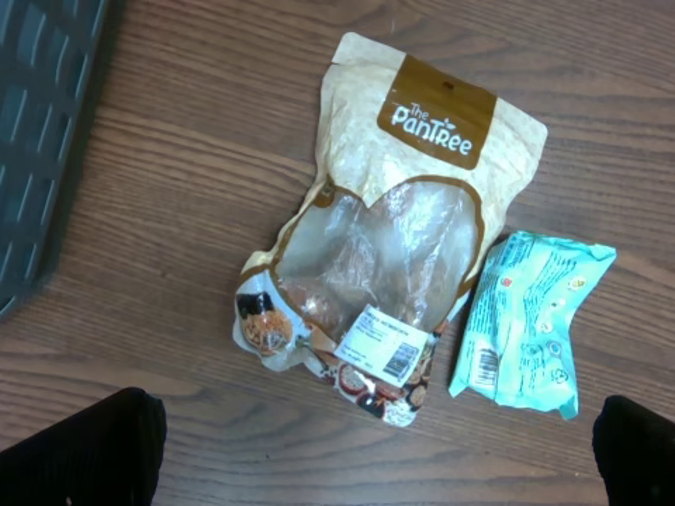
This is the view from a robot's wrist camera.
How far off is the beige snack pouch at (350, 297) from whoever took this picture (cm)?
~27.4 cm
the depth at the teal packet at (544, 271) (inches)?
~11.2 in
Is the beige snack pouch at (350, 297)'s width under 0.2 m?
Yes
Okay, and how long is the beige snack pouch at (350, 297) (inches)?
~8.3 in
